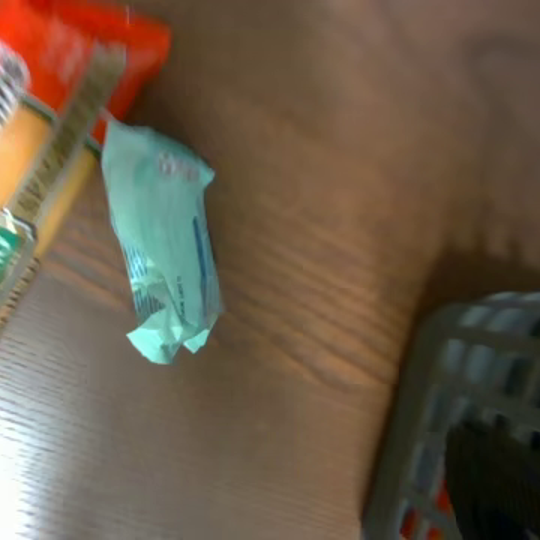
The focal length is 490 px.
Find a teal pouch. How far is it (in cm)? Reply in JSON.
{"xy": [158, 177], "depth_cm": 23.5}
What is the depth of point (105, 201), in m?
0.276
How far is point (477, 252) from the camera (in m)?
0.346
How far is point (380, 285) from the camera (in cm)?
32.7
